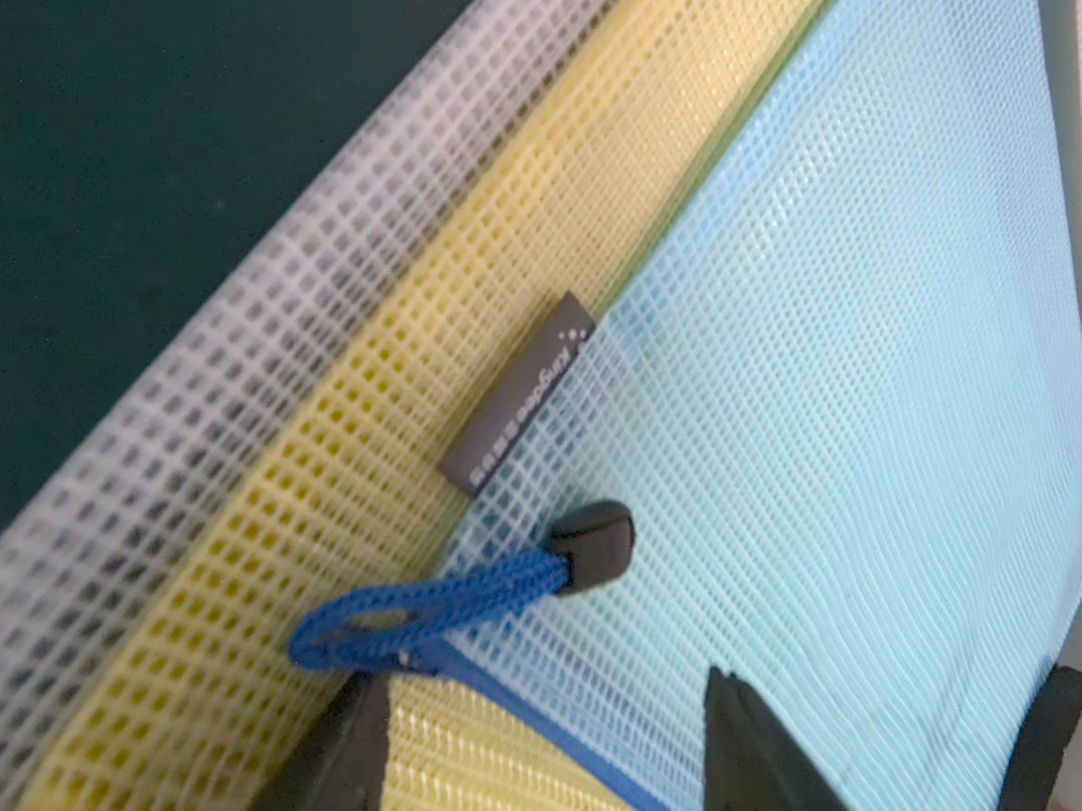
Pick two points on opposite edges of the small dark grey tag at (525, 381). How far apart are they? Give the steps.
True size: about 3.3 cm
Edges: (453, 485), (581, 303)
Size in the image = sqrt((581 - 453)^2 + (485 - 303)^2) = 223 px
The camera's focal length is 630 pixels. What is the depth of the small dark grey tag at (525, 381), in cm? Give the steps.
Depth = focal length * true size / size in the image = 630 * 3.3 / 223 = 9.3 cm
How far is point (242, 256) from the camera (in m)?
0.075
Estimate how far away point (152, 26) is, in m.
0.068
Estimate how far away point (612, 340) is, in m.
0.110
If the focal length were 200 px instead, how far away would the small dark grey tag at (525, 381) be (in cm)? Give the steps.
Depth = focal length * true size / size in the image = 200 * 3.3 / 223 = 3.0 cm
